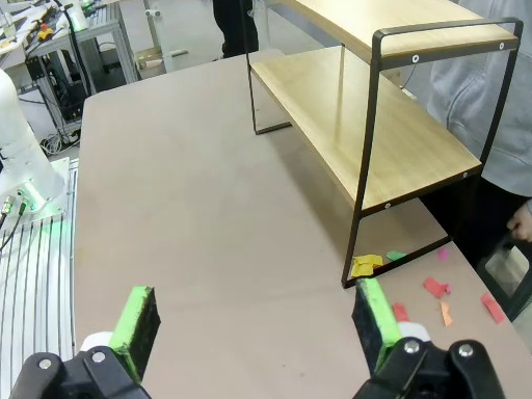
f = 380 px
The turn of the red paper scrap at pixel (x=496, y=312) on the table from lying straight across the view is 68 degrees.
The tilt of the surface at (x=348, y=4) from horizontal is 1 degree.
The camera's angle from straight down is 44 degrees.
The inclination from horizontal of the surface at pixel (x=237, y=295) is 0 degrees.
